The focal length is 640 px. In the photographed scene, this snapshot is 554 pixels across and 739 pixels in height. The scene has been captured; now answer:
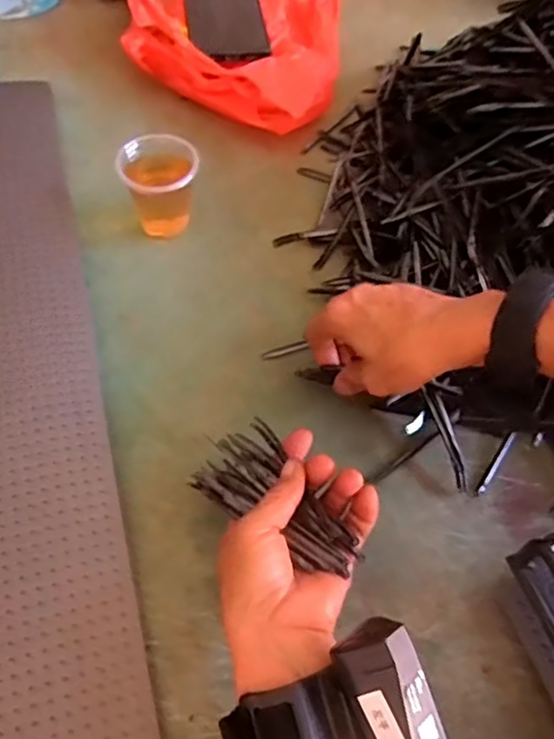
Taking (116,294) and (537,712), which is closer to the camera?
(537,712)

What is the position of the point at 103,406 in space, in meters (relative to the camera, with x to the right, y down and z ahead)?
(-0.120, 0.026, 0.442)

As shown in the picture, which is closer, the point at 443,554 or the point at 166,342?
the point at 443,554

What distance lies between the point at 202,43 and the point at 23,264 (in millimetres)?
673

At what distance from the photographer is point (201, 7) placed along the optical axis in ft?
3.20

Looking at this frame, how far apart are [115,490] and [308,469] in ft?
0.43

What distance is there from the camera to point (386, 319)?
37.2 cm

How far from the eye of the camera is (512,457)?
441mm

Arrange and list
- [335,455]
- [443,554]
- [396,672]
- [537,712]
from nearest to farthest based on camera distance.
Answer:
[396,672] → [537,712] → [443,554] → [335,455]

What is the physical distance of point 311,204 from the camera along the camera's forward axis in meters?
0.57

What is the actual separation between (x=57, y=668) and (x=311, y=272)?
0.34 meters

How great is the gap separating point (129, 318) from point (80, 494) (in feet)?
0.49

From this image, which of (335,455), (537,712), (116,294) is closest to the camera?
(537,712)

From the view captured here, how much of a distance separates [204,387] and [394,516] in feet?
0.54

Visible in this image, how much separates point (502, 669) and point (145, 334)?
32.9cm

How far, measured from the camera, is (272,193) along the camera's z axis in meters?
0.58

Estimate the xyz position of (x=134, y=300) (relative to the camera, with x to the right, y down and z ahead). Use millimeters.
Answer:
(-112, -54, 502)

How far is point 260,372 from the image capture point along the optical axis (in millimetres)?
477

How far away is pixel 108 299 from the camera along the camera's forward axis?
497 millimetres

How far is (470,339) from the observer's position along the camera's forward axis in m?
0.34

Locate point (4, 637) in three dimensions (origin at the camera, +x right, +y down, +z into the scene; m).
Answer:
(-0.152, 0.149, 0.352)

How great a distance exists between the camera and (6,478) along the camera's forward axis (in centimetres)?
40.2

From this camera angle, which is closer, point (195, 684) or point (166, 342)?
point (195, 684)
